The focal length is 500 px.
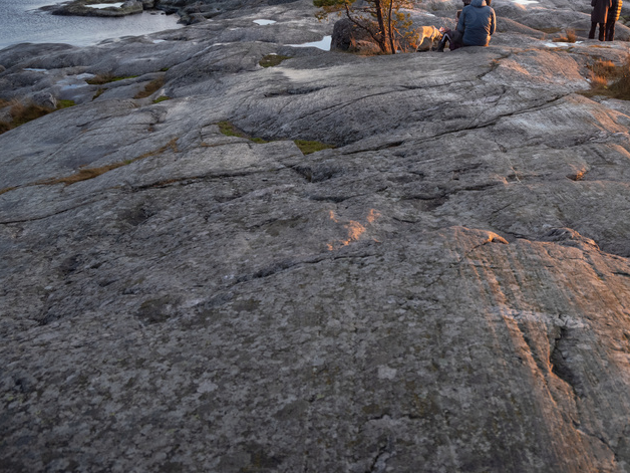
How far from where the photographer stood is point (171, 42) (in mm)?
30266

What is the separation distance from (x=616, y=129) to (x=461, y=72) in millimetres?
4303

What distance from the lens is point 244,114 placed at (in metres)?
11.8

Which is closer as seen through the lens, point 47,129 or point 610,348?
point 610,348

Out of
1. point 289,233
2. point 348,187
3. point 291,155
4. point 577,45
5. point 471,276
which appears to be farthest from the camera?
point 577,45

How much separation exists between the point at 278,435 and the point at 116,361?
5.65 feet

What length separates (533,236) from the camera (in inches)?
238

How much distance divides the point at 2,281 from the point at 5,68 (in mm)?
30392

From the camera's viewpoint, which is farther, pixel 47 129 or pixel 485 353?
pixel 47 129

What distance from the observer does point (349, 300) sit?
4966mm

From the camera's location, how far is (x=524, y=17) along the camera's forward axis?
32000 millimetres

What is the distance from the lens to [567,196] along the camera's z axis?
6.74 m

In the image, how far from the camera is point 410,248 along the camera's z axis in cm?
567

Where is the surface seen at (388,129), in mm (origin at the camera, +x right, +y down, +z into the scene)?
(1503, -2169, 9942)

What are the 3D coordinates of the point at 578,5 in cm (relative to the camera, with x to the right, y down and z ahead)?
(2230, -1955, 3945)

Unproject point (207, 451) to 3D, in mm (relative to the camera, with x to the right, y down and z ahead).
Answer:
(-728, 1481, 3711)

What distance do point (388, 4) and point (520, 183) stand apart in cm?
1363

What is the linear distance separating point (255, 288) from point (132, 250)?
2.29 meters

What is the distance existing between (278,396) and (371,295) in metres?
1.41

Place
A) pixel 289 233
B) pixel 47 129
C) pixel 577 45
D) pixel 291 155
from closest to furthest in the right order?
pixel 289 233 < pixel 291 155 < pixel 47 129 < pixel 577 45

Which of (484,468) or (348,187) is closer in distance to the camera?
(484,468)

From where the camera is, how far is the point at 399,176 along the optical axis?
25.7ft

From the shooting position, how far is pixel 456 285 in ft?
16.4
